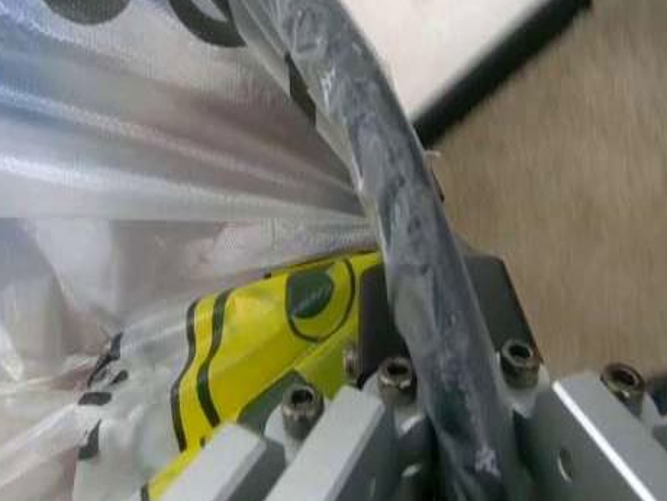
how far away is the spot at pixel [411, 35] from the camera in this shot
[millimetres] 477
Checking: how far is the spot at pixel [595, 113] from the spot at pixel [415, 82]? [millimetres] 196
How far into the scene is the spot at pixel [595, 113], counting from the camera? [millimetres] 484
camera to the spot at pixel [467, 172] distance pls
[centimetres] 53.5
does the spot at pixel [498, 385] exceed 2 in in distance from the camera yes
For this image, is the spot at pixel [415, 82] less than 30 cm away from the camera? no
